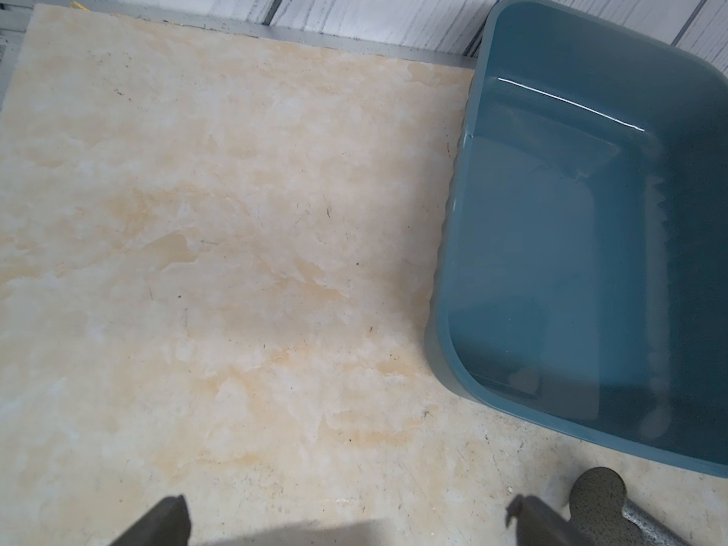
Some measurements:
sideways offset the teal box seen at (606, 256) vs gripper
Report lengths in metres. Digits only. Count right as positive.
Answer: 0.251
what is distance of the teal box seen at (606, 256) to the camera
Report lengths in metres. Digits only.
Answer: 0.322
